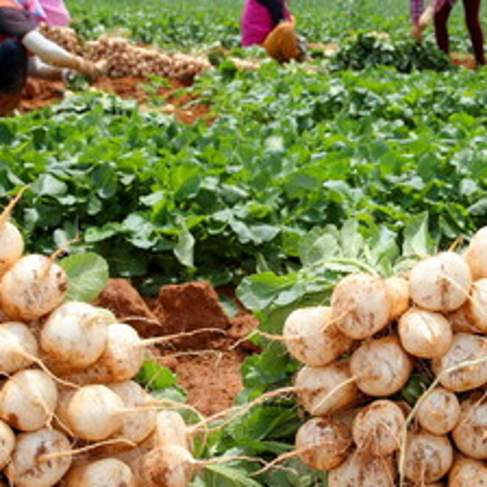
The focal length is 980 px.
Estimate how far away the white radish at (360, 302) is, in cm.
254.5
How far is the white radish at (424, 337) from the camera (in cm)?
252.9
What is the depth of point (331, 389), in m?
2.656
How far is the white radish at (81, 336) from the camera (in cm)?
236.9
